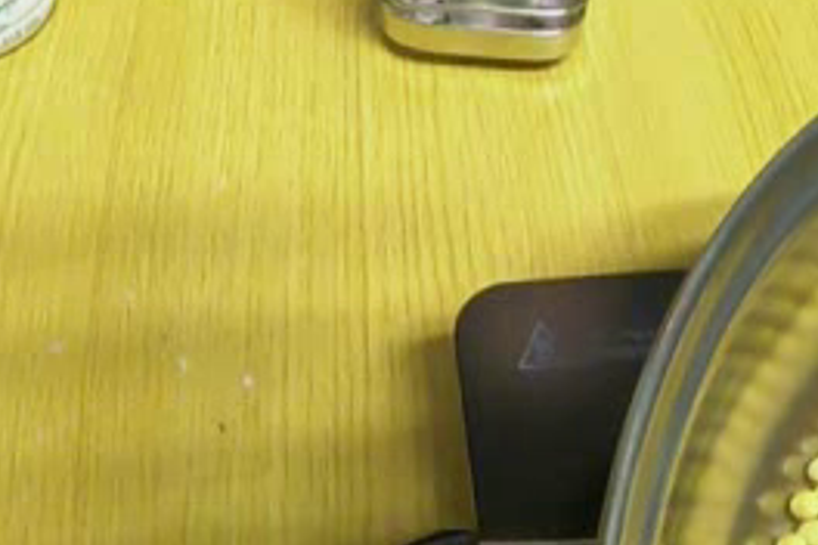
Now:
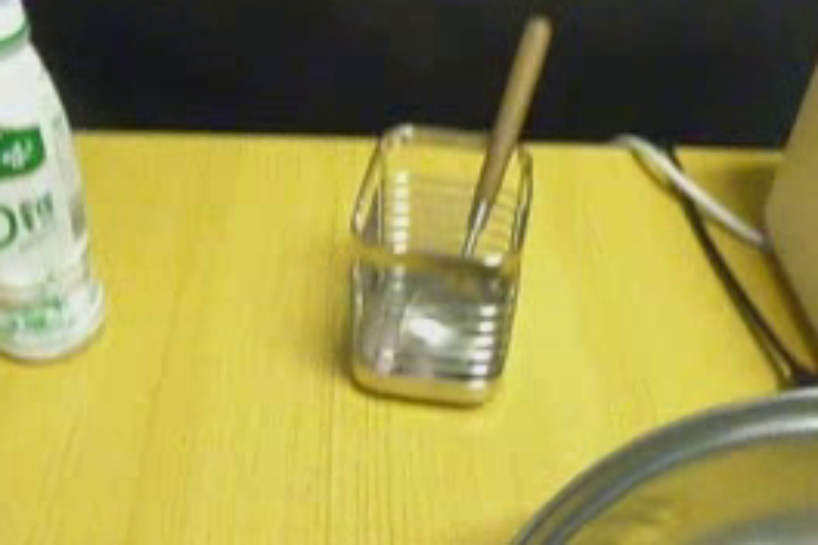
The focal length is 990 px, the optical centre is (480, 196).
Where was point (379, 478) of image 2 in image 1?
[428, 171]
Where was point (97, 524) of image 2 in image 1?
[54, 268]
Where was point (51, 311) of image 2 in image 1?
out of view
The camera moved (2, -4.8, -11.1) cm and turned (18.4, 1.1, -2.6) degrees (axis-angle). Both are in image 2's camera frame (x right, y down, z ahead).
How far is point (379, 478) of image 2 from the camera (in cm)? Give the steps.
In image 1: (428, 171)
Lens distortion: too large to triangulate
Depth ≈ 42.0 cm
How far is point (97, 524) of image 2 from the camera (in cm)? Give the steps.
In image 1: (54, 268)
Lens distortion: too large to triangulate
Depth ≈ 38.0 cm
